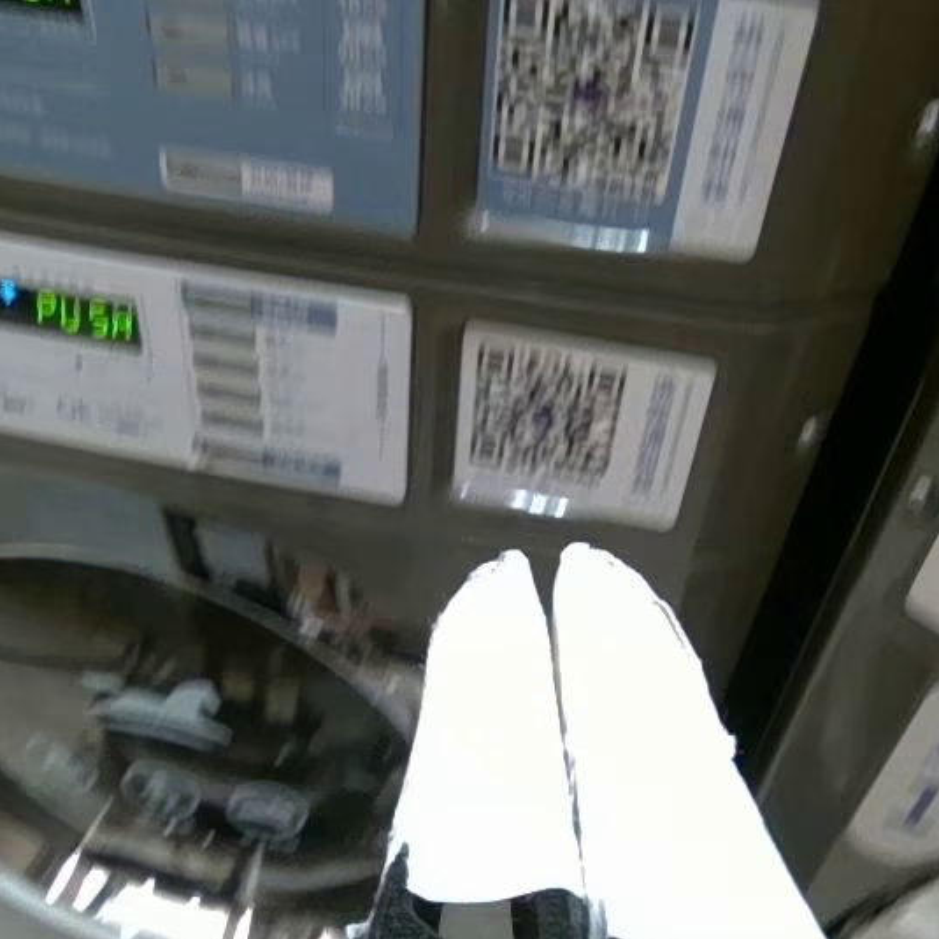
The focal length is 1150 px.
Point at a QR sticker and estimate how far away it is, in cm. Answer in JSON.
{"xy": [592, 65], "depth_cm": 36.5}
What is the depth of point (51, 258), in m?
0.461
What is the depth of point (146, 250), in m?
0.448
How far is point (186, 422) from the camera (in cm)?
51.3
